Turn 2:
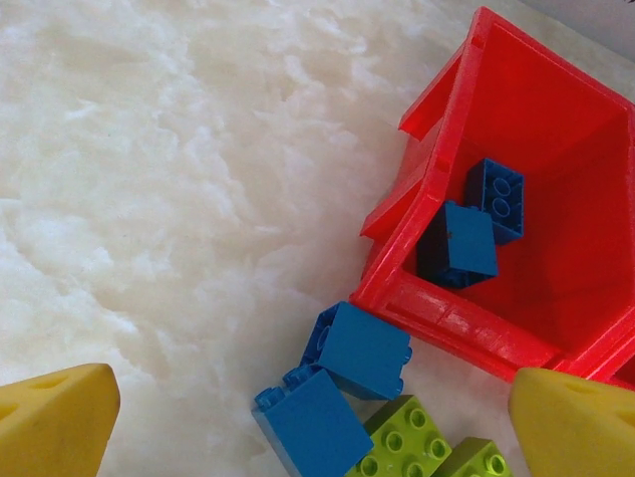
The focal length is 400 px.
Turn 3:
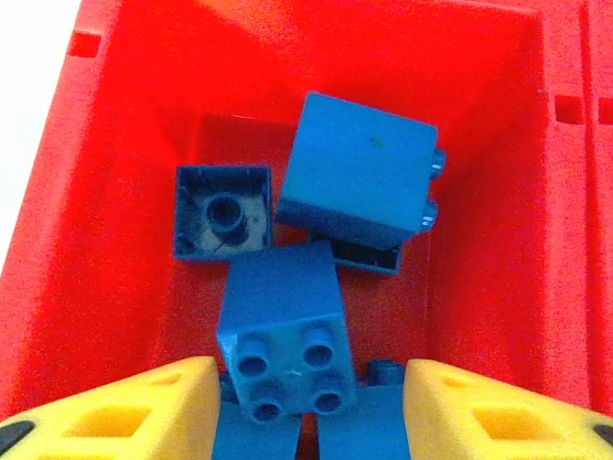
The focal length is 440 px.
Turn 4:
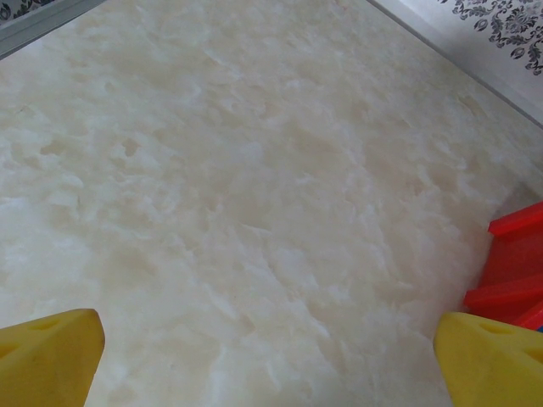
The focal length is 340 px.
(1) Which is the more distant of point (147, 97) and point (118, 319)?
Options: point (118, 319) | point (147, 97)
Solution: point (147, 97)
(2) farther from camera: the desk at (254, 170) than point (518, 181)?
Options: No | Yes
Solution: No
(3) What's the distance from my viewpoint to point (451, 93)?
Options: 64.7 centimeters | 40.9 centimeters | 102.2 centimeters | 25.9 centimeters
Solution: 40.9 centimeters
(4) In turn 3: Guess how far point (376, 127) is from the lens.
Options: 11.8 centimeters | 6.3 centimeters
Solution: 11.8 centimeters
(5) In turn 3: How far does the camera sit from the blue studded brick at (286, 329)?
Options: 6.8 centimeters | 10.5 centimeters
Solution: 10.5 centimeters
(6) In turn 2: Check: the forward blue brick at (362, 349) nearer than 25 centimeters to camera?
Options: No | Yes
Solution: Yes
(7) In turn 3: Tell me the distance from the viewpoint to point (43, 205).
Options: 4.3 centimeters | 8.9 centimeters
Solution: 8.9 centimeters
